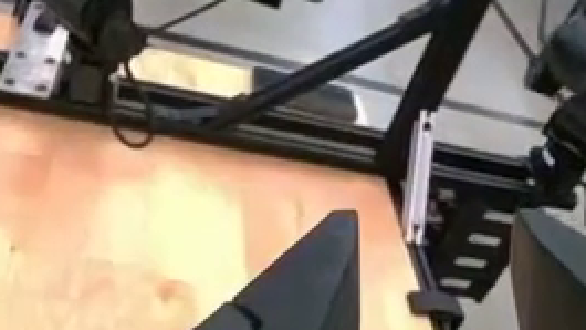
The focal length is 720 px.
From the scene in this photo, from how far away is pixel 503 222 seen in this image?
0.944 meters

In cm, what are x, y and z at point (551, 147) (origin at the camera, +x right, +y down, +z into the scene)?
(34.4, -2.3, 92.0)

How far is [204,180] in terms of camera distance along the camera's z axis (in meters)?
0.771

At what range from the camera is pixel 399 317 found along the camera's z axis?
2.296 ft

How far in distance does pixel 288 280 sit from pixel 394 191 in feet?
2.606

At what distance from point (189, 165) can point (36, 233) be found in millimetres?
185

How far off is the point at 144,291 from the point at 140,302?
0.046 ft

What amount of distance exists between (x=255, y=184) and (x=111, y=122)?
166 mm

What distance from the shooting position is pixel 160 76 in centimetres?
87.8

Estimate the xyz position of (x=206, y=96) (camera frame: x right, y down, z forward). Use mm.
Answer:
(-98, -81, 848)

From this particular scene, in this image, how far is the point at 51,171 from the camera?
70.8 cm

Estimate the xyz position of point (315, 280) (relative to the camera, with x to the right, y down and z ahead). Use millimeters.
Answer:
(3, 13, 81)

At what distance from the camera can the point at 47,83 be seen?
773mm

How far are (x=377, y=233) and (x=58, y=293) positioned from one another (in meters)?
0.337

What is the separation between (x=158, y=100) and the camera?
0.828 meters

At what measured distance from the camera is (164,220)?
70.5cm

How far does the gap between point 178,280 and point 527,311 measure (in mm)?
578

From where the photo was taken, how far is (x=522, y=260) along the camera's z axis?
0.097 meters
